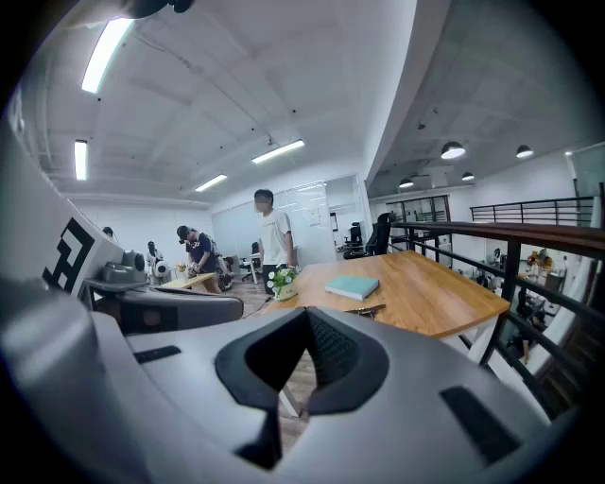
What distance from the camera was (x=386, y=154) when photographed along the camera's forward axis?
1.947 m

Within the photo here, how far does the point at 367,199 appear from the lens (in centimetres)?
329.9

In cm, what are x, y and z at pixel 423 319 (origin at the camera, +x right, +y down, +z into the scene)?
(36.8, 26.4, 34.0)

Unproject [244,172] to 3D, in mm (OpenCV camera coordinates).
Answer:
(-1976, -2036, 4062)

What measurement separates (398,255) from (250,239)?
400.0 cm

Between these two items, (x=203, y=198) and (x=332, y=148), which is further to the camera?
(x=203, y=198)

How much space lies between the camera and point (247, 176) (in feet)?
13.594

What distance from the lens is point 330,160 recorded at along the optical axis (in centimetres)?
343.5

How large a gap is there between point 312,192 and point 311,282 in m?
3.197

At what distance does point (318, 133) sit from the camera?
3039 mm

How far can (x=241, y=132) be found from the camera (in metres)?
2.636

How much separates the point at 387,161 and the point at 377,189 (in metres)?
1.165

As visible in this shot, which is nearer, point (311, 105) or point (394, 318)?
point (394, 318)

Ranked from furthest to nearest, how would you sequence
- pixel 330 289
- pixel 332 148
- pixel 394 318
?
1. pixel 332 148
2. pixel 330 289
3. pixel 394 318

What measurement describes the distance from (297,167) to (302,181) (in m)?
0.435

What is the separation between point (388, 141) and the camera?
5.167ft

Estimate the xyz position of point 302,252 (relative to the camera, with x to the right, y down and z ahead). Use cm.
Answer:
(-13.5, 43.5, 386.0)

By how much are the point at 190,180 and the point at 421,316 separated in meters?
5.951

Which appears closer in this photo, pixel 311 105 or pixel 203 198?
pixel 311 105

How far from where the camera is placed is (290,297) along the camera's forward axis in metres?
0.721

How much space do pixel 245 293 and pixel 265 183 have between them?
9.994ft

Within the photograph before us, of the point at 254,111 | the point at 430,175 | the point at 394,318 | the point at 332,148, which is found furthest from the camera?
the point at 430,175

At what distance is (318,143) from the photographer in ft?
10.832
